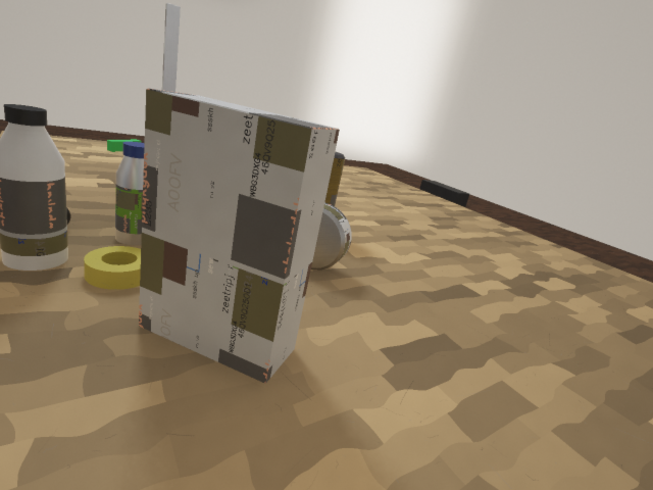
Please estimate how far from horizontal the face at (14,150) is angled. Roughly 65 deg.
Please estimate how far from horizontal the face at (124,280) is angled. Roughly 90 deg.
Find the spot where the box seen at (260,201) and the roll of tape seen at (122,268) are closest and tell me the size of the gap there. Roughly 0.050 m.
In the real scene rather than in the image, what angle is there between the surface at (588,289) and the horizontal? Roughly 0 deg.
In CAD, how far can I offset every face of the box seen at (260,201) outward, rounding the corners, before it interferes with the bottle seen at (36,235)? Roughly 0.133 m.
